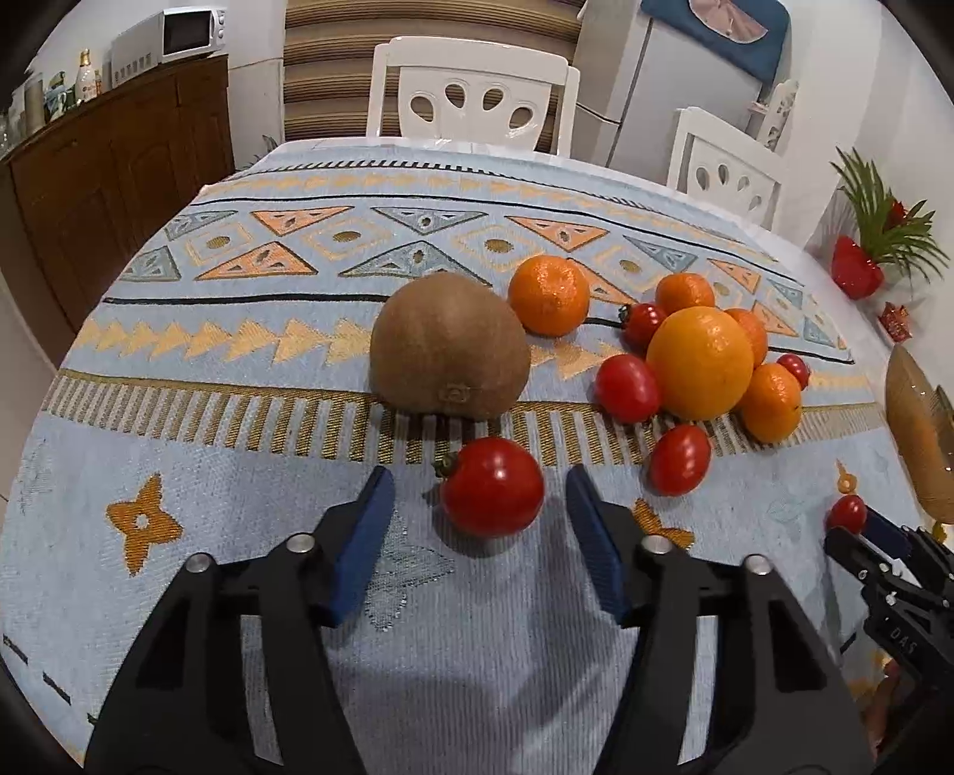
What's the minimum gripper opening that fits around the brown fuzzy kiwi? [centimetres] No need to be exact.
6 centimetres

For a two-finger grasp, how wide is the red tomato at (492, 490)? [centimetres] No need to be exact.
3 centimetres

